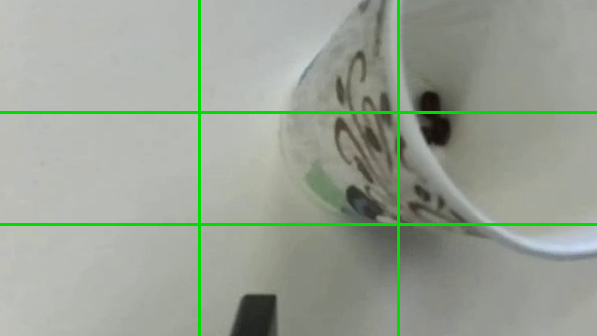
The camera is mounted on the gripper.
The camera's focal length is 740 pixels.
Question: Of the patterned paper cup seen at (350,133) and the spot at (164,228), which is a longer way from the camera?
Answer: The spot at (164,228) lies farther out.

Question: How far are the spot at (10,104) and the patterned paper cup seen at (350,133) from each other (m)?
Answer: I'd say 0.112 m.

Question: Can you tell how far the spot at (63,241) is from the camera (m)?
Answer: Roughly 0.233 m.

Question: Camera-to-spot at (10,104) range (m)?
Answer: About 0.233 m.

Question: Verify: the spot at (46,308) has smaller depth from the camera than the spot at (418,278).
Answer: Yes

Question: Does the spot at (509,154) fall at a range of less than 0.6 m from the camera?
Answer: Yes

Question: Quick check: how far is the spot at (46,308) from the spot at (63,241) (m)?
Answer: My estimate is 0.021 m.

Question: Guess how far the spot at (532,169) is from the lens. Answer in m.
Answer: It's about 0.221 m away.

